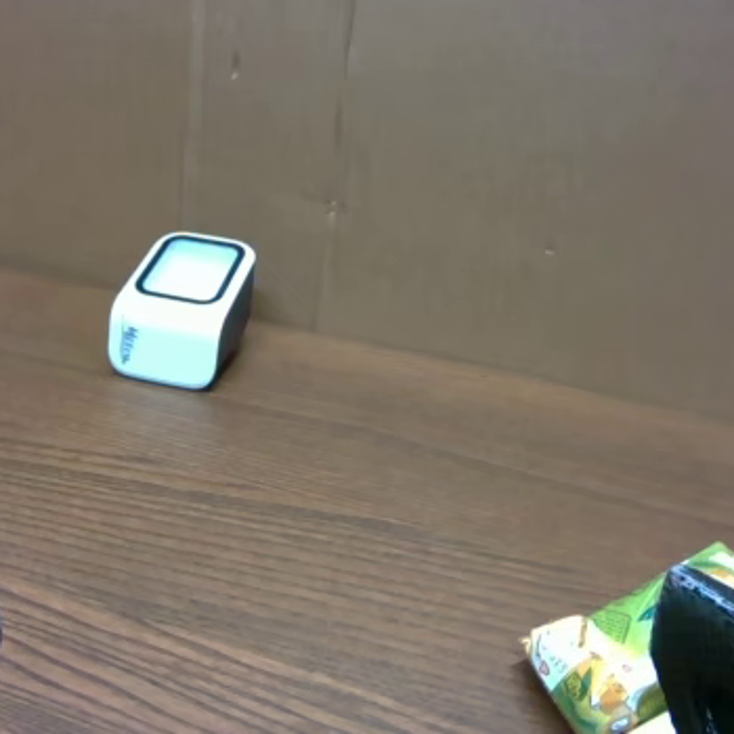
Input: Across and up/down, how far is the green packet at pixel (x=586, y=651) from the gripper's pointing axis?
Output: Right by 0.110m / down by 0.159m
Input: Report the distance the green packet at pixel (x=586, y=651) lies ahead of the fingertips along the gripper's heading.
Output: 0.135m
